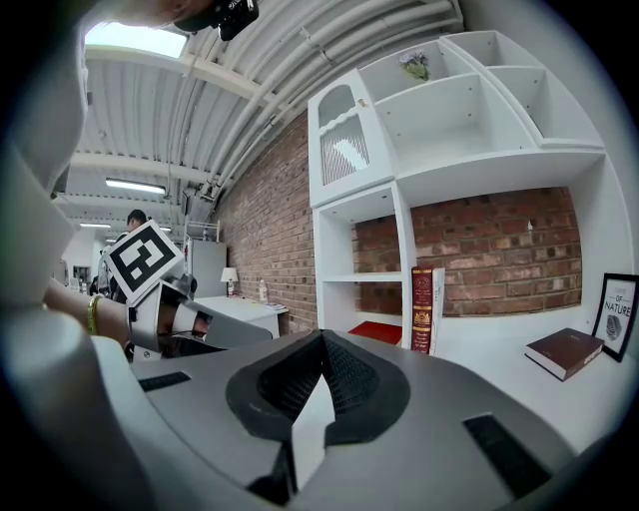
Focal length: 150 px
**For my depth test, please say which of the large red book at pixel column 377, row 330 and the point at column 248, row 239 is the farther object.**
The point at column 248, row 239.

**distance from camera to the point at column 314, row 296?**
Approx. 0.94 m.

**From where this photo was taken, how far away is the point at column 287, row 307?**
Approx. 1.12 m.

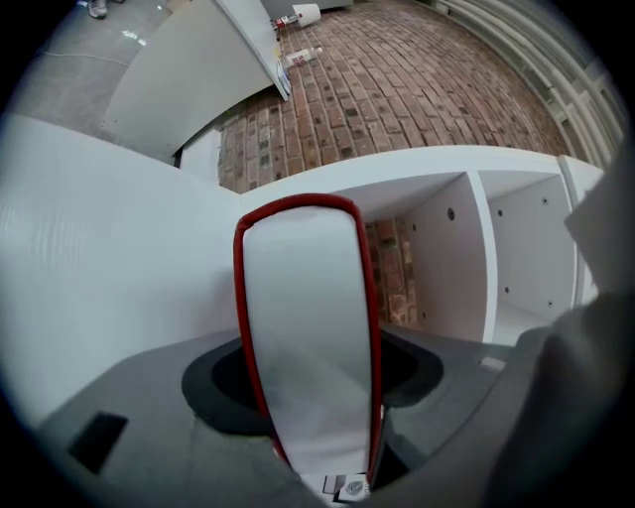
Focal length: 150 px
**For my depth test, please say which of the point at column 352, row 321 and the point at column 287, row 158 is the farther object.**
The point at column 287, row 158.

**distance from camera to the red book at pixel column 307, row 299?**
Approx. 0.07 m.

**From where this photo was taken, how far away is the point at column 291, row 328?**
Approx. 0.07 m.

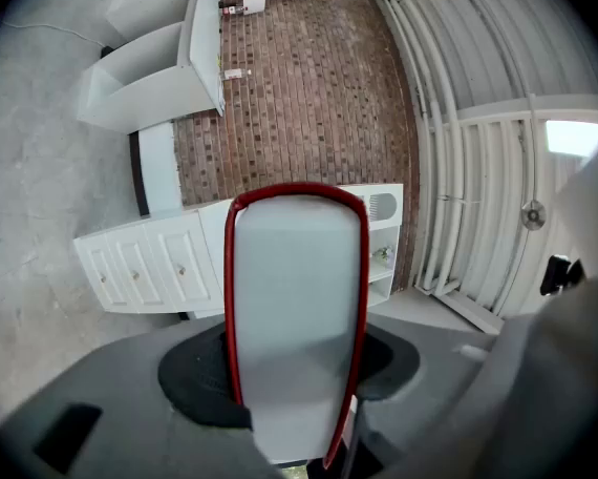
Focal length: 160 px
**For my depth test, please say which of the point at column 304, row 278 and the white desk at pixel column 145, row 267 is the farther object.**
The white desk at pixel column 145, row 267.

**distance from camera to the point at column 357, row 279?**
Approx. 0.07 m.

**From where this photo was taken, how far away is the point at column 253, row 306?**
Approx. 0.07 m.

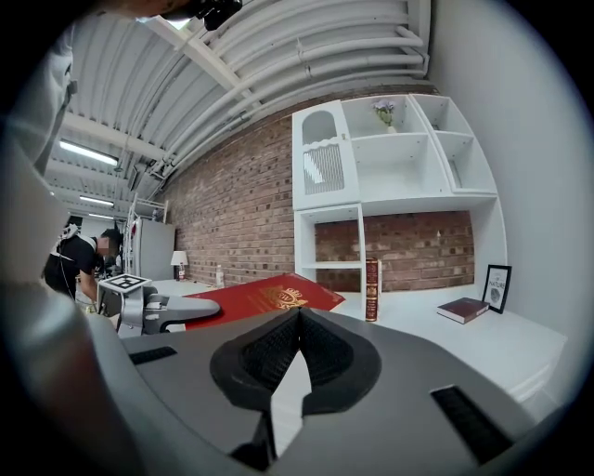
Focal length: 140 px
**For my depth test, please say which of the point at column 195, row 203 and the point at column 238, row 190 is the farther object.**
The point at column 195, row 203.

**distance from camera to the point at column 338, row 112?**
Approx. 0.59 m.

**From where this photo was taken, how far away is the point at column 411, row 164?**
Approx. 0.65 m.

